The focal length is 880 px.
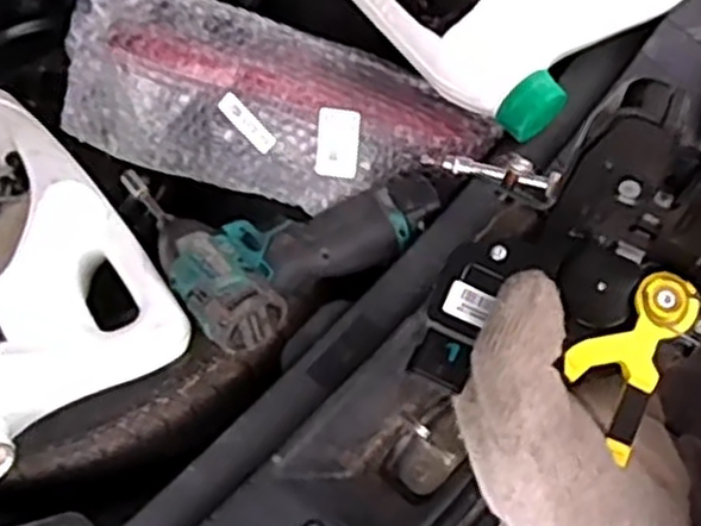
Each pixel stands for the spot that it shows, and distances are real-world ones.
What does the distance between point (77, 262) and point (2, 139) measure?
0.188 m

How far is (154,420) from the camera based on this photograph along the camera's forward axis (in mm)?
697

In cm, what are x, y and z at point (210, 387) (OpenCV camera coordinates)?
(-10.8, 9.8, 69.9)

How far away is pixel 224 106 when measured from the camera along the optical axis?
0.699 metres

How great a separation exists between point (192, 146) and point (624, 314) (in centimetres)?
47.3

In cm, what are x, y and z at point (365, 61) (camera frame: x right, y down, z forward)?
(1.5, -16.0, 72.6)

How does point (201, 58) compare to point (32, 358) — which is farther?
point (201, 58)

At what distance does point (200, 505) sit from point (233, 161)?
0.262 m

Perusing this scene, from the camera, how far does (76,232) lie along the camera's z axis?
70.3 cm

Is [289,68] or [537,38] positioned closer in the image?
[537,38]

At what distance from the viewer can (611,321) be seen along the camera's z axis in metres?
0.301

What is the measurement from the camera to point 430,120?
2.317 feet

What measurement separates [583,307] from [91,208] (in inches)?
19.47

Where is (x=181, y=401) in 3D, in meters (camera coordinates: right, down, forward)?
(-0.130, 0.109, 0.698)

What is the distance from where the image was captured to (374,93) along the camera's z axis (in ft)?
2.334

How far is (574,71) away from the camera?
65.2 cm

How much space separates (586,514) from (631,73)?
440mm

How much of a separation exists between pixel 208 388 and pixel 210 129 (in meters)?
0.200

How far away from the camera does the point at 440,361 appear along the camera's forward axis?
0.301m

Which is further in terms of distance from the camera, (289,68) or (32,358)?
(289,68)

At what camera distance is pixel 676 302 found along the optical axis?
0.295 m
